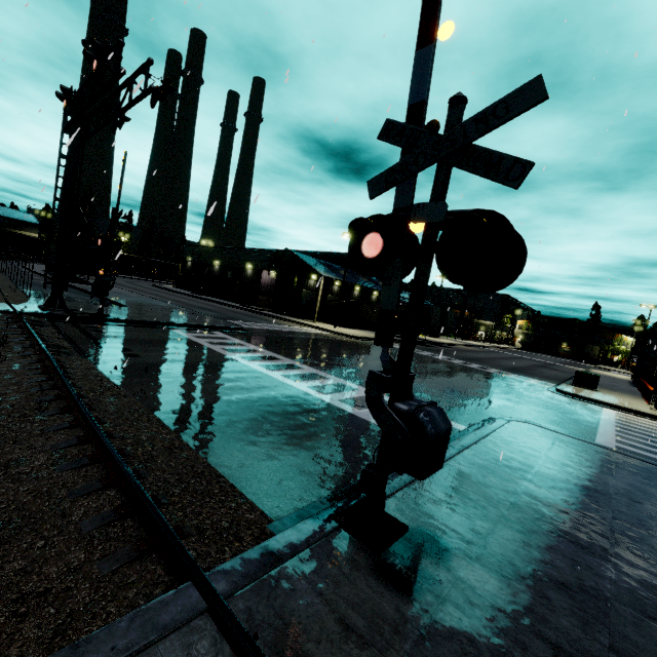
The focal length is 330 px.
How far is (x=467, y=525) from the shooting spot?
4.50 meters

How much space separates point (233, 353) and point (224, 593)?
38.4 ft

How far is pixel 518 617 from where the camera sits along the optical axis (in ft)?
10.4

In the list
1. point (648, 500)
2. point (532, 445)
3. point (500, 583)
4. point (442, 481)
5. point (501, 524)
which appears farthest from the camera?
point (532, 445)

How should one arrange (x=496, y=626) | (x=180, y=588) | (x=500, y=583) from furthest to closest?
(x=500, y=583) > (x=496, y=626) > (x=180, y=588)

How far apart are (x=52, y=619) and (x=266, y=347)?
14638 mm

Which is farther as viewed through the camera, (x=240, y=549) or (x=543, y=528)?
(x=543, y=528)

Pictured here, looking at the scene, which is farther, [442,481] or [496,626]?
[442,481]

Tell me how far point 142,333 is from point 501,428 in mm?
14620

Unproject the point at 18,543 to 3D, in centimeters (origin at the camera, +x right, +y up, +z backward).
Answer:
(-292, -203, -310)

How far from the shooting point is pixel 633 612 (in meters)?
3.50

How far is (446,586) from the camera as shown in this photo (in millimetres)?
3377

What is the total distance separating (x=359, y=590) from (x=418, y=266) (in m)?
3.37

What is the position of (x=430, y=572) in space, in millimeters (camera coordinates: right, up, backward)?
(1098, -2621, -3531)

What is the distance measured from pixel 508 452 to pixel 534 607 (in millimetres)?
4757

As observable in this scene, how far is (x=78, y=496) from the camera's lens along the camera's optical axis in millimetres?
3836

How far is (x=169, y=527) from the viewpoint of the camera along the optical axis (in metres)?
3.31

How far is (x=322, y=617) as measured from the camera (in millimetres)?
2805

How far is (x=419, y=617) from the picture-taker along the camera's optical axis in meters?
2.97

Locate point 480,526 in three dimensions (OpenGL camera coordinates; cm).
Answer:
(210, -273, -454)

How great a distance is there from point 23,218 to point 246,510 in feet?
314

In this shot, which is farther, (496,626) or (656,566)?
(656,566)

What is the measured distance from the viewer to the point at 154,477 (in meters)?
4.42
